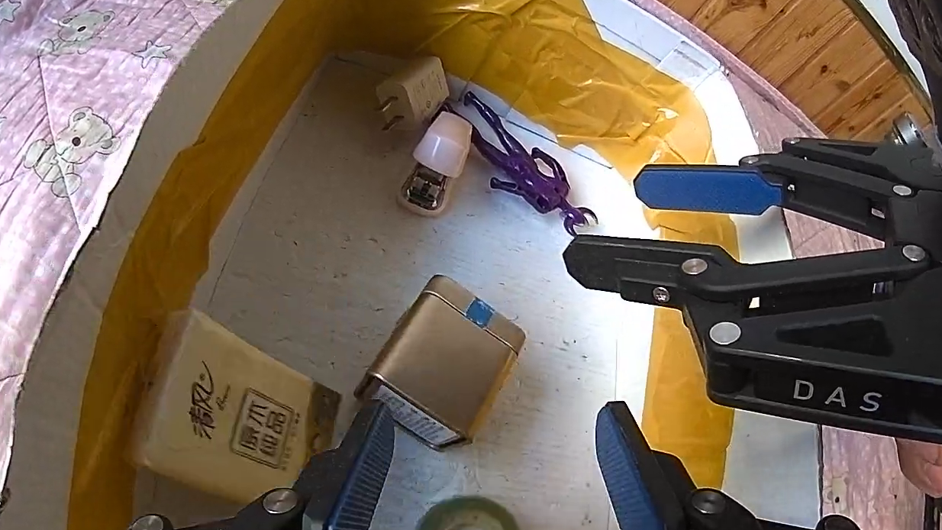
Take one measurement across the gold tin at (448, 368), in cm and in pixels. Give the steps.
True size ≈ 4.6 cm
Opposite edges: (392, 331), (495, 399)
Size in pixels = sqrt((495 - 392)^2 + (399 - 331)^2) = 123 px
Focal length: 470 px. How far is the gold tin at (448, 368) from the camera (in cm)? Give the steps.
Depth = focal length * true size / size in pixels = 470 * 4.6 / 123 = 17.6 cm
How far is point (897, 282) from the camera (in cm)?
8.5
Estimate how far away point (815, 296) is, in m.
0.096
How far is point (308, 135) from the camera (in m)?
0.236
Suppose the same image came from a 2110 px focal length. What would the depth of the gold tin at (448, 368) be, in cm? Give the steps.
Depth = focal length * true size / size in pixels = 2110 * 4.6 / 123 = 78.9 cm
